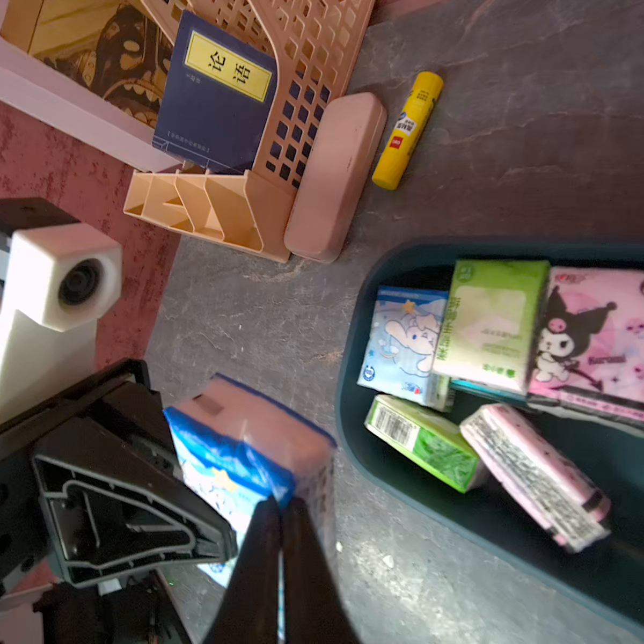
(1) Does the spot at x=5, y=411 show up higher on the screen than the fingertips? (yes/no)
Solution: yes
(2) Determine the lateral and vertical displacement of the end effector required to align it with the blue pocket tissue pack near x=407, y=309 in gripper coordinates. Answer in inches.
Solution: right by 3.6 in / down by 1.0 in
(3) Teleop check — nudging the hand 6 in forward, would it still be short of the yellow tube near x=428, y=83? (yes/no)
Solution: yes
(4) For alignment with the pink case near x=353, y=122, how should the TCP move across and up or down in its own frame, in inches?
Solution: right by 3.0 in / up by 3.4 in
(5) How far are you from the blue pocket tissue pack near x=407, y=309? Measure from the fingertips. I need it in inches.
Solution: 7.7 in
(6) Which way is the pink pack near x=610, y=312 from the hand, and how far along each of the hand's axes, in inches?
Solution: right by 6.6 in / up by 0.3 in / forward by 4.1 in
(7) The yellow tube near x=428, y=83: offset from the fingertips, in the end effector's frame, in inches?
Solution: right by 5.3 in / up by 4.6 in / forward by 12.5 in
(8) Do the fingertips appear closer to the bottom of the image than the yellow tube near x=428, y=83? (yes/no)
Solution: yes
